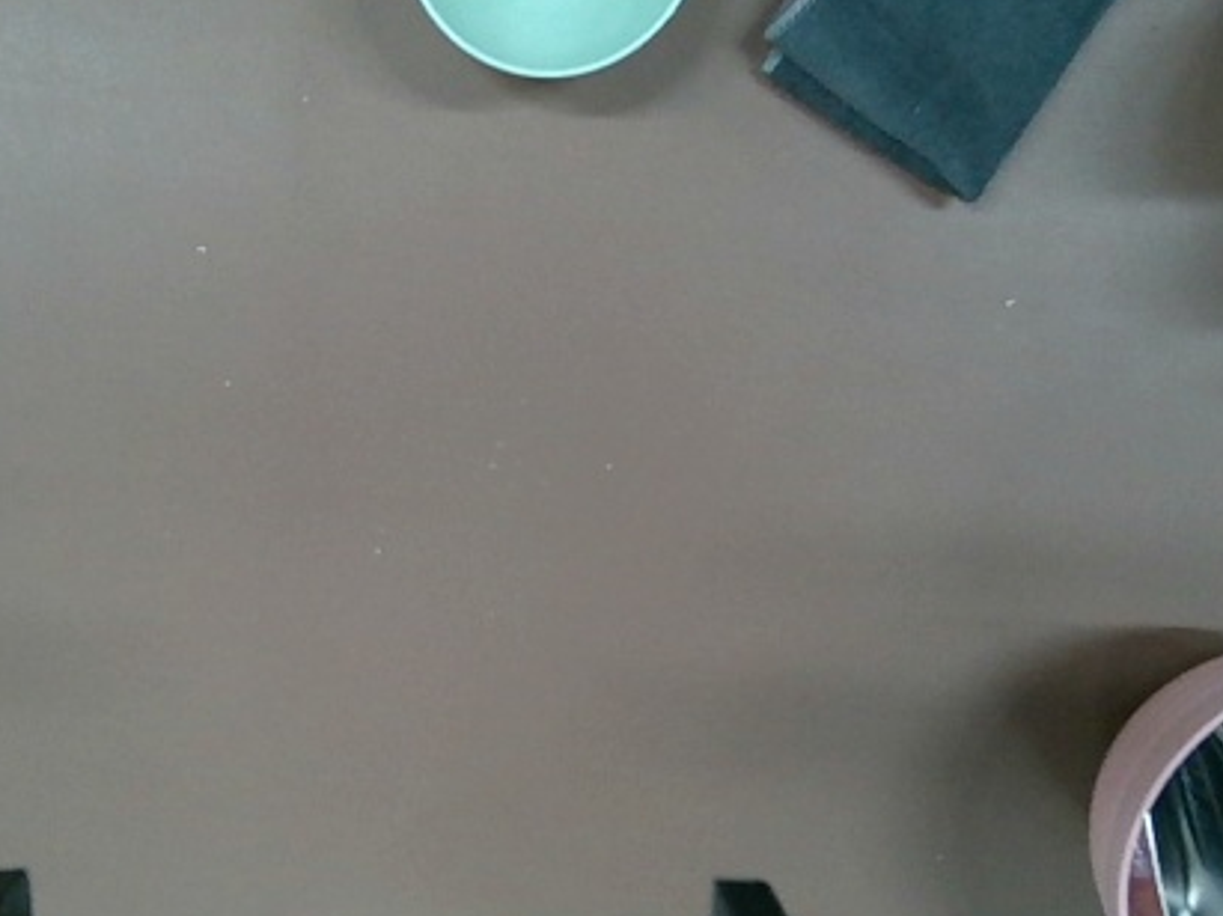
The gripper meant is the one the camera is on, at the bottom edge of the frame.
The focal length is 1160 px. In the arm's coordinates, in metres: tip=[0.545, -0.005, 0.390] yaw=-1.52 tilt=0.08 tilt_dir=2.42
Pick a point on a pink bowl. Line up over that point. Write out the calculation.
Pink bowl: at (1173, 721)
Spot straight below the gripper: (472, 470)
Offset right in the image ≈ 0.297 m
Offset up in the image ≈ -0.098 m
Image right, in the arm's axes = (cos(yaw), sin(yaw)) = (cos(-1.52), sin(-1.52)) = (0.051, -0.999)
Image up, in the arm's axes = (-sin(yaw), cos(yaw)) = (0.999, 0.051)
Move = offset right × image right + offset up × image up = 0.297 × (0.051, -0.999) + (-0.098) × (0.999, 0.051) = (-0.083, -0.302) m
Target = tip + move = (0.545, -0.005) + (-0.083, -0.302) = (0.462, -0.307) m
Length of the move = √((-0.083)² + (-0.302)²) = 0.313 m
Lined up to begin with (within 0.02 m)? 0.313 ≥ 0.02, so no
